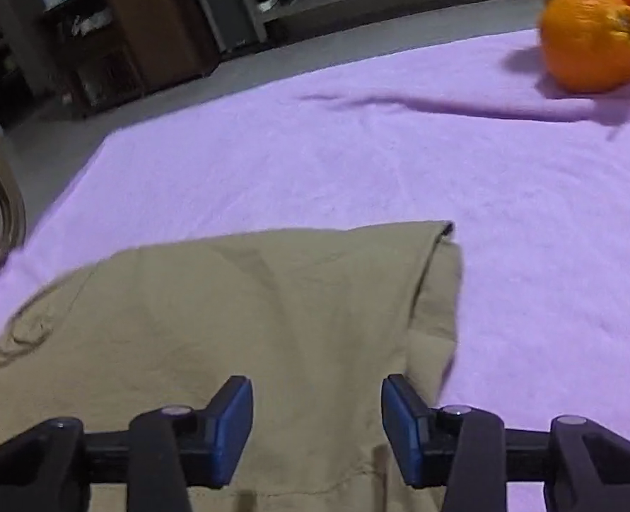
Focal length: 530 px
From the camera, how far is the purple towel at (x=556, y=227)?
It's about 10.9 inches away.
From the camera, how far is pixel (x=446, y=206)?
It's about 12.8 inches away.
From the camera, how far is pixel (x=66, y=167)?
It's about 76.0 inches away.
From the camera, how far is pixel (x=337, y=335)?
It's about 8.8 inches away.
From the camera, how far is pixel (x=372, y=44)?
It's about 73.2 inches away.
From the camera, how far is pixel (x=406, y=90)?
It's about 18.4 inches away.
